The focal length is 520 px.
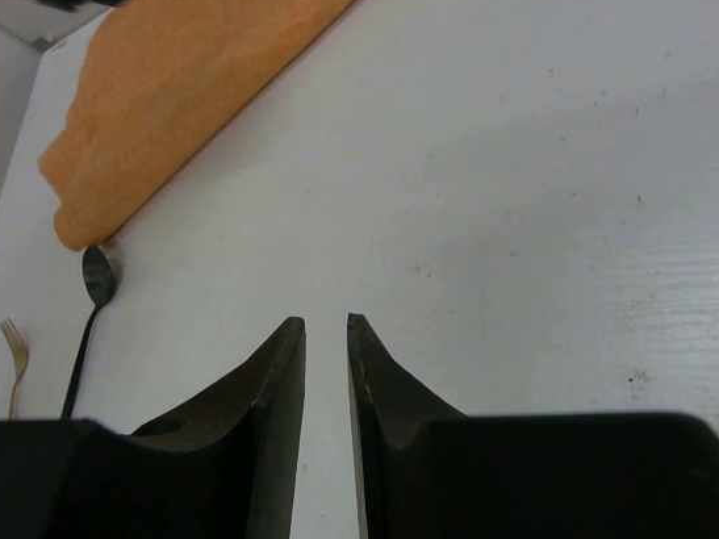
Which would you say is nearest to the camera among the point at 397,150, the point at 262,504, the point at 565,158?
the point at 262,504

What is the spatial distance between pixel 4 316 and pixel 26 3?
1.408 ft

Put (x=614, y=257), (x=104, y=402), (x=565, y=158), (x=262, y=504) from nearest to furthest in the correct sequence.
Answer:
(x=262, y=504), (x=614, y=257), (x=565, y=158), (x=104, y=402)

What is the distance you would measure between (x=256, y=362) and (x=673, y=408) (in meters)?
0.177

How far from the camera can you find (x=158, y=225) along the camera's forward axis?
17.00 inches

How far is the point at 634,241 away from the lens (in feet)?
0.748

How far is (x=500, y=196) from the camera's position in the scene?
0.268m

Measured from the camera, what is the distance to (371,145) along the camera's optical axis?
0.326 meters

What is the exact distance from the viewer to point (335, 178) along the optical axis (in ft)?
1.097

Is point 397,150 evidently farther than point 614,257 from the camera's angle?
Yes

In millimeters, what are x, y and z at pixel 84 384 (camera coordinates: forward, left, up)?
(431, 232, -97)

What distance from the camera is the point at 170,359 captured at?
0.378 metres

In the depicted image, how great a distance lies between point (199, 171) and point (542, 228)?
0.283 meters

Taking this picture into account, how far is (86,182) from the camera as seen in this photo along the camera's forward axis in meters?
0.443

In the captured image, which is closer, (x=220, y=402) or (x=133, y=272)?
(x=220, y=402)

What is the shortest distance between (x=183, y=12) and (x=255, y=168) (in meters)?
0.208

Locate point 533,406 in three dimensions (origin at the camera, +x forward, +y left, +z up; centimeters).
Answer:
(23.3, -7.7, -6.1)

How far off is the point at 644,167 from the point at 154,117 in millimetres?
385

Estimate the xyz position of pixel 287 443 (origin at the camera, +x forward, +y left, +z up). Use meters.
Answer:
(0.101, 0.014, -0.034)

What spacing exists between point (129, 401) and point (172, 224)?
5.63 inches

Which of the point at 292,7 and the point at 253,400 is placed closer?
the point at 253,400

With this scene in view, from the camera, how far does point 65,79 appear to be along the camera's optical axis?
25.20 inches

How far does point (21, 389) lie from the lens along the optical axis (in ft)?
1.600
